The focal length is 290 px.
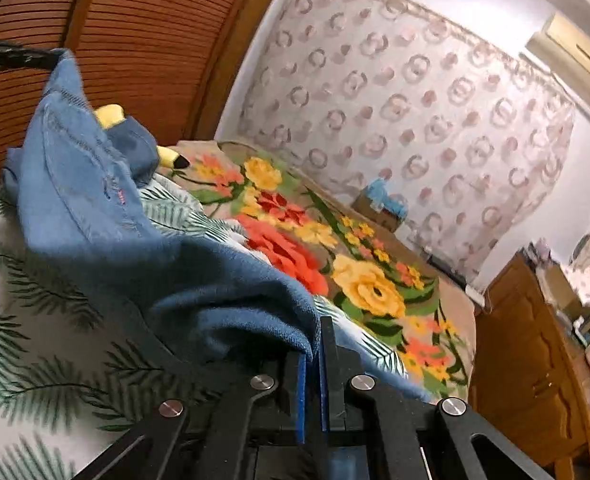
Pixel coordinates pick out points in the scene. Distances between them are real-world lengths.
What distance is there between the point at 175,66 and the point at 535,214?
2174mm

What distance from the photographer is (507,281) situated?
1683 millimetres

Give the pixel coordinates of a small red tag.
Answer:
(121, 198)

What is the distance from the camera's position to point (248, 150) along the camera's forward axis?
148.6 centimetres

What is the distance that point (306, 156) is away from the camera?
2.14 meters

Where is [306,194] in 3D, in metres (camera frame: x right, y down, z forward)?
(0.051, -0.202, 1.394)

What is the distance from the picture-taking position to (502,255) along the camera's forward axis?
5.905 feet

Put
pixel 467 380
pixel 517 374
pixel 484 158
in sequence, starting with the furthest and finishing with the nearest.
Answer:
pixel 484 158 → pixel 517 374 → pixel 467 380

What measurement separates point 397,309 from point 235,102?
1.90 m

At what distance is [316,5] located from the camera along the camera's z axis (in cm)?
168.7

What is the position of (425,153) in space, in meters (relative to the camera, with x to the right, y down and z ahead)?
(0.821, -0.555, 1.827)

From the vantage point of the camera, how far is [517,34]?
49.95 inches

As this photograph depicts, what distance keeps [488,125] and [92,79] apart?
2016 millimetres

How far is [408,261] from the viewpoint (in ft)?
4.40

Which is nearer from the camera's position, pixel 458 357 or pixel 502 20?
pixel 458 357

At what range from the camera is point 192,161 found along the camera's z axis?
44.90 inches

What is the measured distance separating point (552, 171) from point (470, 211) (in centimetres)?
66.5

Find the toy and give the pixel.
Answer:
(110,115)

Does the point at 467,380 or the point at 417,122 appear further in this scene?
the point at 417,122
